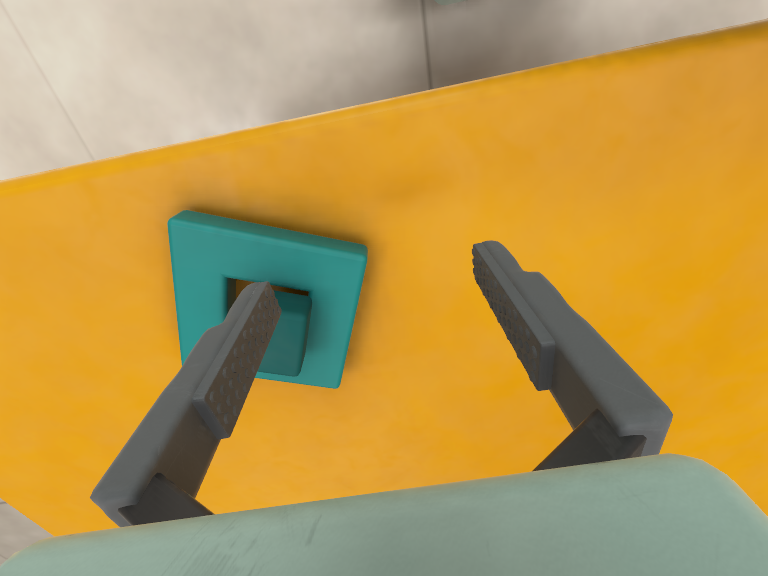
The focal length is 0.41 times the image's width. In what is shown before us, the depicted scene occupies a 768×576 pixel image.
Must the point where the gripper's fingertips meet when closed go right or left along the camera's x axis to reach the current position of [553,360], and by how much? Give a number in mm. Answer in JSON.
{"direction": "right", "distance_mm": 45}

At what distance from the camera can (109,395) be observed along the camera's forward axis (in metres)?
0.292

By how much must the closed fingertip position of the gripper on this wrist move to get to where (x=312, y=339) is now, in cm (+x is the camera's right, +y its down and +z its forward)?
(-4.7, 4.0, 10.4)

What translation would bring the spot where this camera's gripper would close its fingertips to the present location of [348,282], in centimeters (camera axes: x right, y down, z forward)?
(-1.8, 0.0, 8.2)

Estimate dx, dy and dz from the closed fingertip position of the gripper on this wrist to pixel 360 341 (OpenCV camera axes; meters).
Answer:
(-0.014, 0.047, 0.134)

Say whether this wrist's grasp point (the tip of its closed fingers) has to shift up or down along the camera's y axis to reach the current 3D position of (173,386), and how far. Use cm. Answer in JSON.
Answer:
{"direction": "down", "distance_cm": 2.9}

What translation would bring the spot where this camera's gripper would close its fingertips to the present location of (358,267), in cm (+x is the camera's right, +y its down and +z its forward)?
(-1.2, -0.9, 7.6)

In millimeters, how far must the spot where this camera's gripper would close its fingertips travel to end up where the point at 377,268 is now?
102

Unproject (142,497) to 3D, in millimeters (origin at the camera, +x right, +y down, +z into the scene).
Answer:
(-46, 40, 63)

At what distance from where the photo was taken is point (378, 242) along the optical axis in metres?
0.227

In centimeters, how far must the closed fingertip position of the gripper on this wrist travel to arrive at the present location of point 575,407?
8.3

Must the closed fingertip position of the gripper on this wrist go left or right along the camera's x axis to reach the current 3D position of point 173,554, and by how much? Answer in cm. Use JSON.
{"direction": "left", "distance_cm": 1.9}

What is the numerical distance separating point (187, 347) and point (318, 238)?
126 millimetres

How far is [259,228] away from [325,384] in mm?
129

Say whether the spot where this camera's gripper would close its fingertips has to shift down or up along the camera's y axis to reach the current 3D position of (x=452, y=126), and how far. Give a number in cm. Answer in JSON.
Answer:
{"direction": "up", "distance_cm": 8.9}

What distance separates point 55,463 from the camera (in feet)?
1.106

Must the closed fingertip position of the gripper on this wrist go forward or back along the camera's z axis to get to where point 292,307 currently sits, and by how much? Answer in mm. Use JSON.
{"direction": "forward", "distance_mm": 68}

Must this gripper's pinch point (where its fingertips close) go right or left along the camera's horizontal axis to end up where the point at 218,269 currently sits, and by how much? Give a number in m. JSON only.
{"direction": "left", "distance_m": 0.099}

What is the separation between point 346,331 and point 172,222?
0.126m

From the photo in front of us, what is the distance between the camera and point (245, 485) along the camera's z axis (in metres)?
0.365
